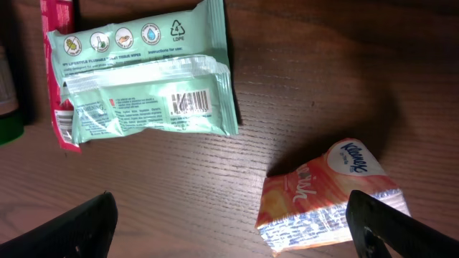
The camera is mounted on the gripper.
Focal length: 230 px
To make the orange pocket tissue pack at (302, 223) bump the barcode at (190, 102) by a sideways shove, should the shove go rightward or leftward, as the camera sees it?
leftward
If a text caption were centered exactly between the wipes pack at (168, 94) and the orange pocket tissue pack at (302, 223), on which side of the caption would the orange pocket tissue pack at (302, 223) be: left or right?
right
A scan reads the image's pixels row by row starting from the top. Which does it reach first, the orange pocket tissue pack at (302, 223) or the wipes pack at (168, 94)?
the wipes pack
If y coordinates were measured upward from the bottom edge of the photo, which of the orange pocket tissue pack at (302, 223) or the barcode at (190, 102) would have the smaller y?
the orange pocket tissue pack
